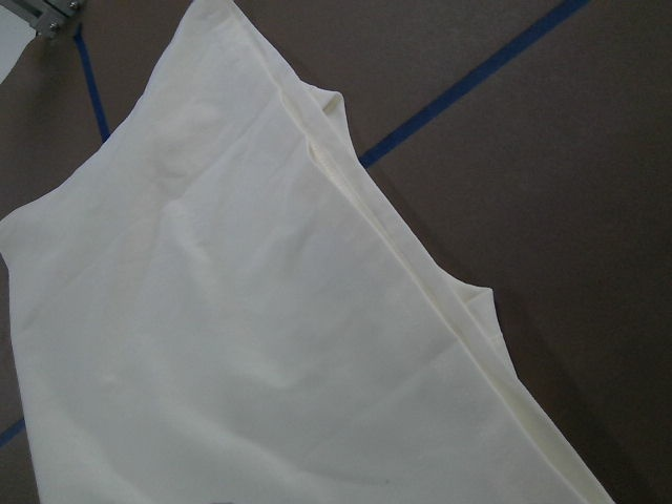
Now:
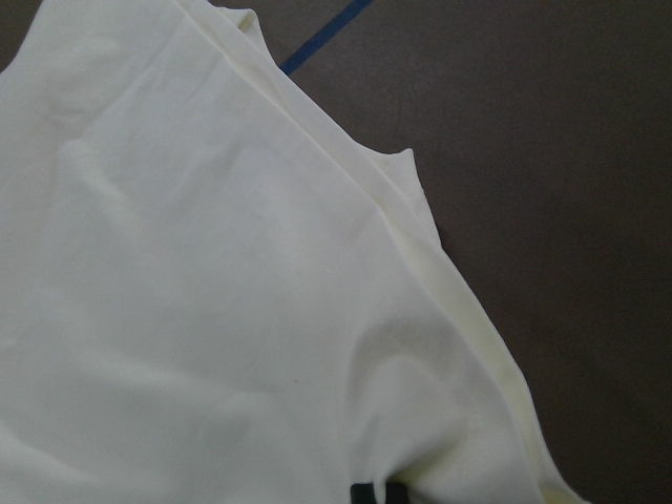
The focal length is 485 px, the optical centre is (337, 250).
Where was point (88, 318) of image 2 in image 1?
[173, 374]
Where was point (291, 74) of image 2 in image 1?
[371, 166]
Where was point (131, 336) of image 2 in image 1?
[206, 399]
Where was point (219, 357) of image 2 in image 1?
[277, 437]
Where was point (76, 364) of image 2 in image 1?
[160, 414]
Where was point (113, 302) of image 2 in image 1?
[194, 364]
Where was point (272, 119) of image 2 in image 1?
[345, 211]
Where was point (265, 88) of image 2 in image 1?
[341, 178]
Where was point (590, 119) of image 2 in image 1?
out of view
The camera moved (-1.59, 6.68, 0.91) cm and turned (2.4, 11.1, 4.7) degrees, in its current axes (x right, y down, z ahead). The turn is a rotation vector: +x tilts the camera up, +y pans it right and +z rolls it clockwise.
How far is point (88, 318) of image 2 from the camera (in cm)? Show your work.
In image 1: (173, 374)
Lens distortion: small
Without the rotation = (173, 374) rotated by (-2.4, -11.1, -4.7) degrees = (70, 427)
Disparity in y = 427 − 318 = 109 px
Pixels from centre = 427 − 250 = 177 px
Depth = (focal length × move down − pixels from centre × move ahead) / disparity = (485 × 6.68 − 177 × 0.91) / 109 = (3239.8 − 161.07) / 109 = 3078.73 / 109 = 28.2 cm
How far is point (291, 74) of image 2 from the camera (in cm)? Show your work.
In image 1: (371, 166)
Lens distortion: small
Without the rotation = (371, 166) rotated by (-2.4, -11.1, -4.7) degrees = (271, 188)
Disparity in y = 188 − 74 = 114 px
Pixels from centre = 188 − 250 = -62 px
Depth = (focal length × move down − pixels from centre × move ahead) / disparity = (485 × 6.68 − (-62) × 0.91) / 114 = (3239.8 − (-56.42)) / 114 = 3296.22 / 114 = 28.9 cm
